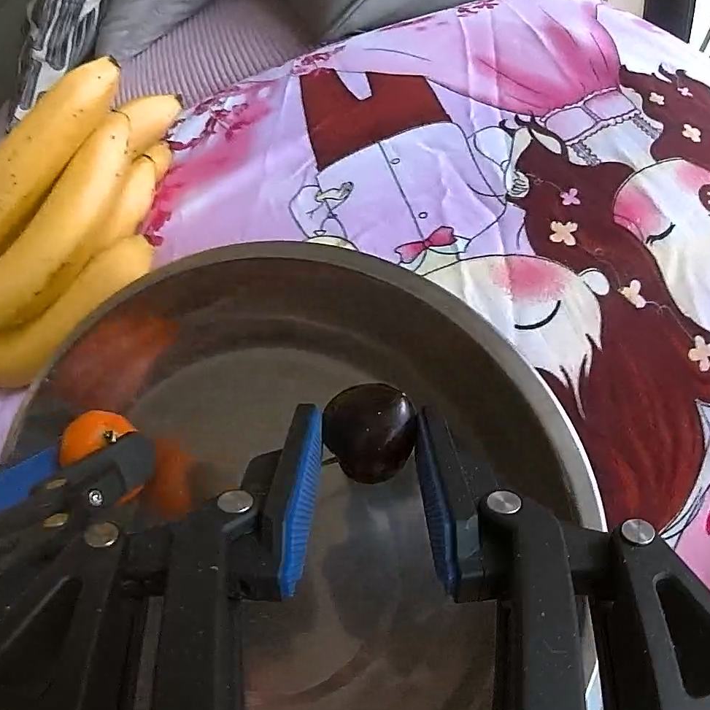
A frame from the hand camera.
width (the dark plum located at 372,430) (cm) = 3
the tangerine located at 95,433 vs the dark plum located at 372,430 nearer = dark plum
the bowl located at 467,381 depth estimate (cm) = 14
